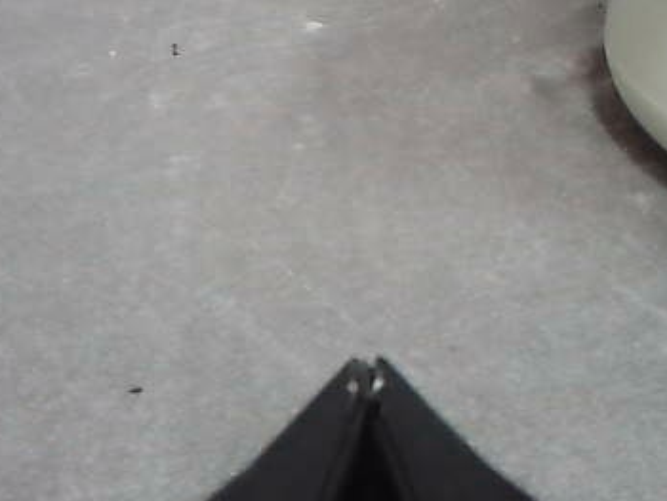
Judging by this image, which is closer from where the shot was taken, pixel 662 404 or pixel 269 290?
pixel 662 404

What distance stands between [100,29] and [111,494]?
1.043 ft

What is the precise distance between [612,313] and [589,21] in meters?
0.23

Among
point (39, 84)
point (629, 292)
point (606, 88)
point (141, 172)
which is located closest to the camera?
point (629, 292)

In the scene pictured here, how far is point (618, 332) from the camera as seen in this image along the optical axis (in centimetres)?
27.6

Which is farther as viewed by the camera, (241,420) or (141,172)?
(141,172)

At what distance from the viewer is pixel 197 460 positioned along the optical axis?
0.820ft

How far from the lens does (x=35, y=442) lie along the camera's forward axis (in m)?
0.26

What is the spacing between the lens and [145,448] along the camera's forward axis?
0.26m

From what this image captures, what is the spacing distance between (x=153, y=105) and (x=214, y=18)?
100mm

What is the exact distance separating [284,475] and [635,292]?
223 mm

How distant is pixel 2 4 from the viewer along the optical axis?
0.53 m

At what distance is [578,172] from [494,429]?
13.8 centimetres

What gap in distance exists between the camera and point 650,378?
0.855 feet

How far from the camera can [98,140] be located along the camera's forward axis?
1.285ft

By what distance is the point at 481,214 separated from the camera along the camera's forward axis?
330mm

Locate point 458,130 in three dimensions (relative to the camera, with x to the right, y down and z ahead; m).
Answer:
(0.055, -0.053, 0.379)

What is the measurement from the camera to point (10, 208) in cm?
35.4

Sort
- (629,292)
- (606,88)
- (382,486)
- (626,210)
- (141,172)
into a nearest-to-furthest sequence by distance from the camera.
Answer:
(382,486) < (629,292) < (626,210) < (141,172) < (606,88)

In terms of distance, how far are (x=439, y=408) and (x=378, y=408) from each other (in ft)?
0.50

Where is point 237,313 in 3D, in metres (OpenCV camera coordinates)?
(-0.033, 0.021, 0.296)

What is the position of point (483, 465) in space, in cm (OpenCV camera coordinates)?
(1.6, 2.4, 9.6)

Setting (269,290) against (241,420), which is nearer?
(241,420)
